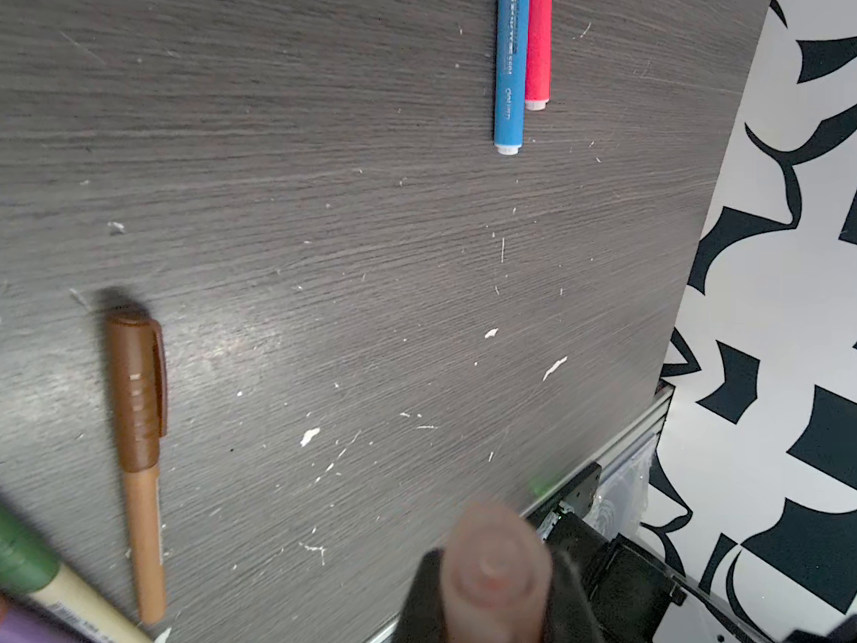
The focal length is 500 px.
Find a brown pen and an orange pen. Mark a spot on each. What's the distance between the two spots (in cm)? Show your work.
Brown pen: at (133, 333), depth ≈ 16.8 cm
Orange pen: at (498, 605), depth ≈ 7.2 cm
Difference in the image plane ≈ 12.4 cm
Depth difference = 16.8 − 7.2 = 9.6 cm
Total distance = √(difference in the image plane² + depth difference²) = √(12.4² + 9.6²) = 15.7 cm
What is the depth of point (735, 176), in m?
0.625
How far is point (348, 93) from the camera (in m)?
0.209
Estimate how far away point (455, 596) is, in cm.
7.3
